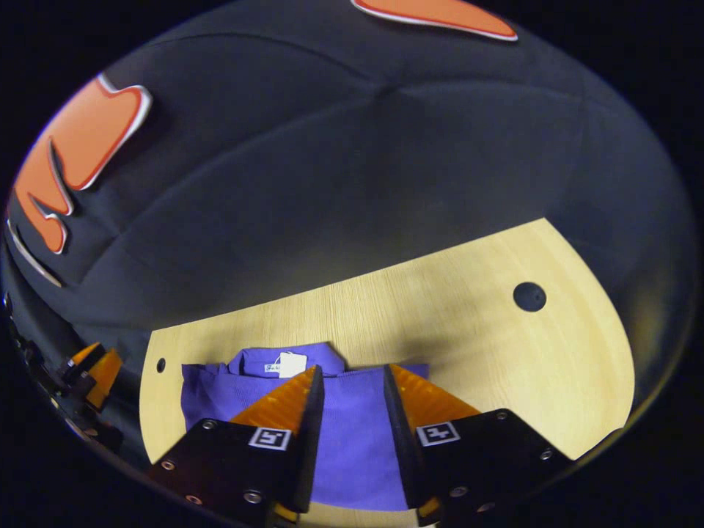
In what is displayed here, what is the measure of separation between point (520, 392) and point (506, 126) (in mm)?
333

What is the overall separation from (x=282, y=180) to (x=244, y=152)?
0.048 meters

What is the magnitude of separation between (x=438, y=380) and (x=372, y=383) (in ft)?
0.274

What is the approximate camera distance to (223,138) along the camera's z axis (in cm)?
14.3

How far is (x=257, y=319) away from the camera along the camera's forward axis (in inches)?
16.36

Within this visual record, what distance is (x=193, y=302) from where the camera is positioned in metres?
0.376

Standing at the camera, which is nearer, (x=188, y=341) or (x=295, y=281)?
(x=295, y=281)

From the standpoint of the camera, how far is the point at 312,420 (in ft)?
0.288

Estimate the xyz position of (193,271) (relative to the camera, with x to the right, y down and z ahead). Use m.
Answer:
(-0.234, 0.011, 0.293)

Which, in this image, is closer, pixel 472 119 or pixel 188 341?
pixel 472 119

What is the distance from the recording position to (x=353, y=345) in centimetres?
31.8

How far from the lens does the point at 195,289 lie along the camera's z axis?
1.103 ft

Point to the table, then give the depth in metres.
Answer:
(460, 323), 0.288 metres

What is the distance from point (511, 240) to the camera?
348 mm

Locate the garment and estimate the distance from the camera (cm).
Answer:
(353,433), 21.5 cm

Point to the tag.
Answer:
(292, 363)

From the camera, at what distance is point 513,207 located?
29.1 centimetres

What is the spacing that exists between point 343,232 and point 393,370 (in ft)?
0.641

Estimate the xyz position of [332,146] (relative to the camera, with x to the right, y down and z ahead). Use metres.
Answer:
(-0.015, -0.112, 0.174)

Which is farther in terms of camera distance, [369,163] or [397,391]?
[369,163]
